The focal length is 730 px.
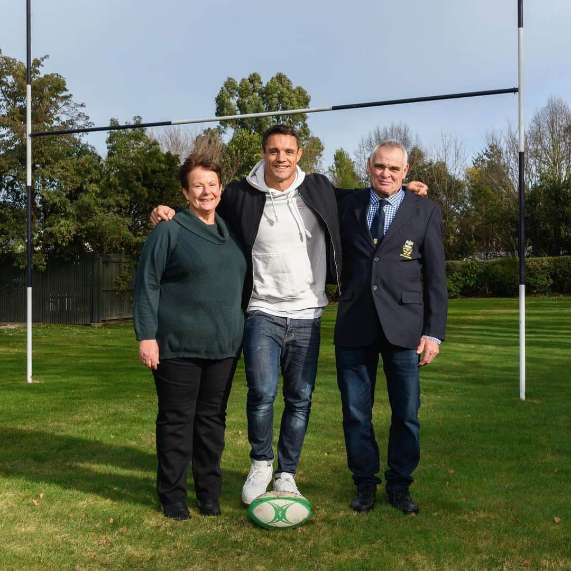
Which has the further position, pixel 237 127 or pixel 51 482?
pixel 237 127

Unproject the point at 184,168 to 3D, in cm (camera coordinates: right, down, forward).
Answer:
(-56, -65, 404)

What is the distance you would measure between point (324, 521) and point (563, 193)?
32.7 metres

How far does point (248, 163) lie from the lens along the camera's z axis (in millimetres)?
32094

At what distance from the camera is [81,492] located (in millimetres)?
4418

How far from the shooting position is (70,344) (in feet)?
49.1

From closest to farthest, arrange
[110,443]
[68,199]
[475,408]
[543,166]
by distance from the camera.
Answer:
[110,443] < [475,408] < [68,199] < [543,166]

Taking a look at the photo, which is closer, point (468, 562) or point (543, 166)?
point (468, 562)

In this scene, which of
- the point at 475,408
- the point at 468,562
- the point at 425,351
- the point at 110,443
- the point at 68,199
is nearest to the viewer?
the point at 468,562

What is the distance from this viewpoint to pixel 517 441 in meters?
5.86

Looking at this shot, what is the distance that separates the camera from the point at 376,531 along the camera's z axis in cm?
371

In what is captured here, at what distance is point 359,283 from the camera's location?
13.3ft

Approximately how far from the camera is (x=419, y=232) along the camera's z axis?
4.04m

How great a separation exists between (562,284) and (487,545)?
3002 centimetres

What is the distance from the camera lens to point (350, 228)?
4.13m

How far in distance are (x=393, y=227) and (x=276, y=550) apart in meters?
1.79

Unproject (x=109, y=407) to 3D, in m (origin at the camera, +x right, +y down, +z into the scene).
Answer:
(-1.79, 1.24, 7.36)

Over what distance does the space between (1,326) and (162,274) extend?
17956mm

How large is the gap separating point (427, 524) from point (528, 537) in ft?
1.67

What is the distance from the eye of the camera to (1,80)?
20422mm

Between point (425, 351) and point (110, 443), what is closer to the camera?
point (425, 351)

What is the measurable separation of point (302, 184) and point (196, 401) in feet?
4.47

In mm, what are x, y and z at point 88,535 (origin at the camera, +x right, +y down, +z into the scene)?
(-994, 1260, 3654)
